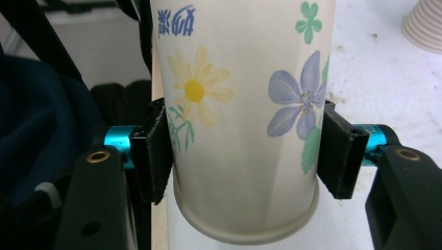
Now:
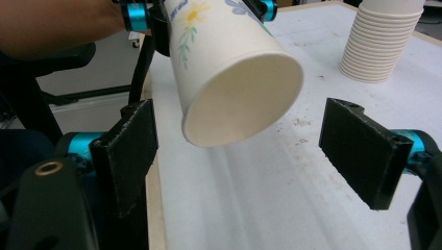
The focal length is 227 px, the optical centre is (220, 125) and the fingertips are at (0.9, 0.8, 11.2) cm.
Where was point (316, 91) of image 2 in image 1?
[363, 56]
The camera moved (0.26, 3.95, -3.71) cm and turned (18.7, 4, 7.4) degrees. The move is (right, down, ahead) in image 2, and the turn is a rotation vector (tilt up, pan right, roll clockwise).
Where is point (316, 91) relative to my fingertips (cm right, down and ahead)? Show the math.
Match in image 1: (363, 56)
Lens distortion: small
With the camera's turn undone = (363, 56) rotated by (-18.7, -4, -7.4) degrees = (330, 118)
Shift in y = 118 - 91 = 27 px
Pixels from centre = 118 - 125 = -7 px
Depth = (focal length * move down - pixels from centre * move ahead) / shift = (227 * 3.95 - (-7) * (-3.71)) / 27 = (896.65 - 25.97) / 27 = 870.68 / 27 = 32.2 cm
Right of the camera ~ 13.8 cm
Down from the camera ~ -4.9 cm
From the fingertips = (right, down, depth) - fingertips = (13.8, -4.9, 32.2) - (0.9, 0.8, 11.2) = (12.9, -5.7, 21.0) cm
Between the fingers? no
